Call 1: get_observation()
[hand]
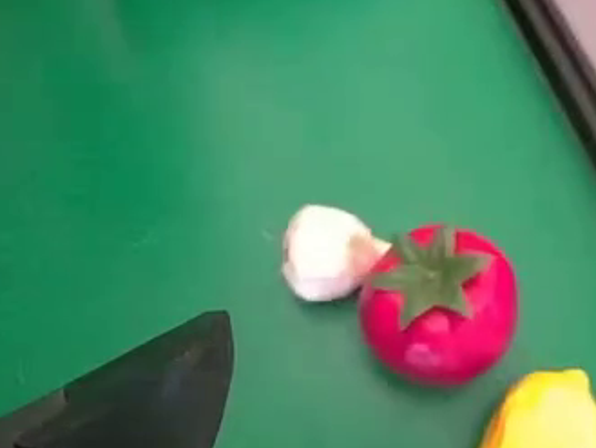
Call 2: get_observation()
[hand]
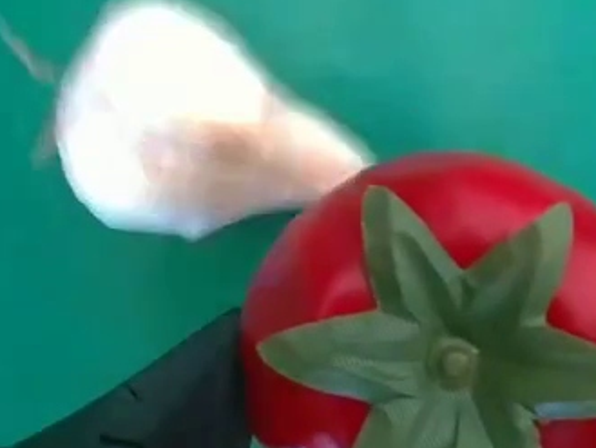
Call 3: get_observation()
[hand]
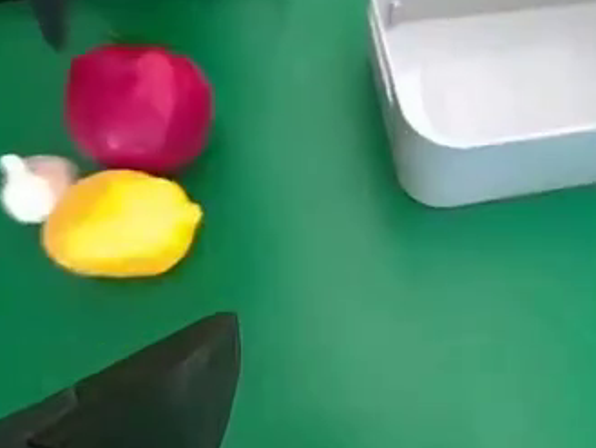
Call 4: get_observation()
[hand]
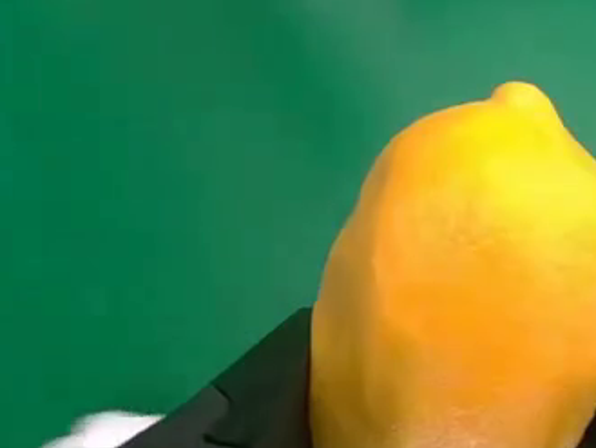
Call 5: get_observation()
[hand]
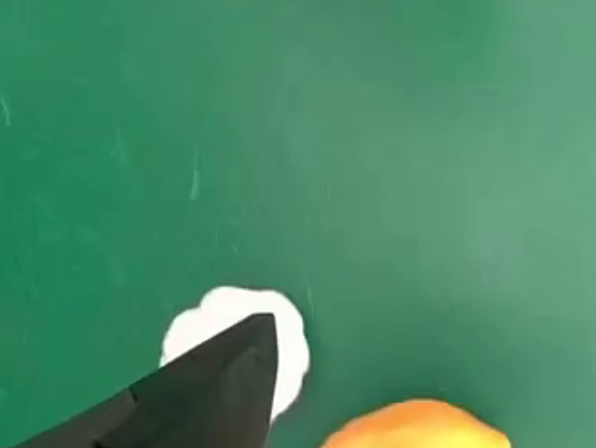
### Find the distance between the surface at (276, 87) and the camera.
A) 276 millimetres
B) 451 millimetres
A

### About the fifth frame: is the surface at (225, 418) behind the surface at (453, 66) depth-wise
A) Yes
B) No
B

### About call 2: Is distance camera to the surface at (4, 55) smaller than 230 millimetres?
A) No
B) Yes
B

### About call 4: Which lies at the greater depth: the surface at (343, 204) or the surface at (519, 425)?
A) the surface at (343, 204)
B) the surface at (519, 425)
A

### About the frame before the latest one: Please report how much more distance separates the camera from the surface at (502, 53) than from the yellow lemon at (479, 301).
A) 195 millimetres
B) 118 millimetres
A

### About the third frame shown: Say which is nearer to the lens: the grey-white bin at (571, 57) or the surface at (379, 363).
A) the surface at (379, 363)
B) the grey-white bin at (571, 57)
A

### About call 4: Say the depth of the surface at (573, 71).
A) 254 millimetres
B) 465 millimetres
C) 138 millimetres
A

